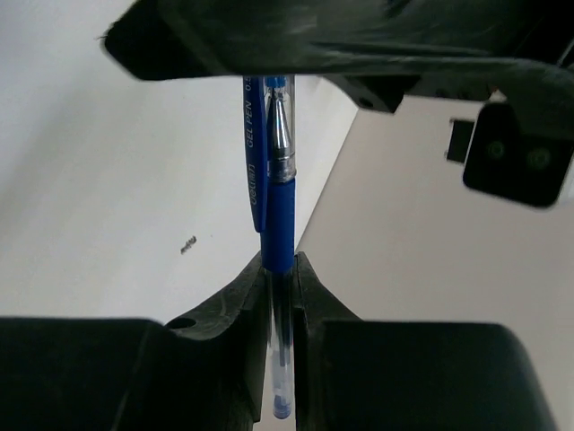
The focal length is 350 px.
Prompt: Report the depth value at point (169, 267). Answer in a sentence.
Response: Along the camera's viewing axis, point (169, 267) is 42.9 cm out.

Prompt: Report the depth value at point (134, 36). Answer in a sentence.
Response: Along the camera's viewing axis, point (134, 36) is 7.1 cm out.

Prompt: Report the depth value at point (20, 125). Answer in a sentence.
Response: Along the camera's viewing axis, point (20, 125) is 25.4 cm out.

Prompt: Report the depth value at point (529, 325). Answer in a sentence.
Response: Along the camera's viewing axis, point (529, 325) is 56.0 cm out.

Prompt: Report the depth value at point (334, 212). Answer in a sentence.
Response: Along the camera's viewing axis, point (334, 212) is 76.3 cm out.

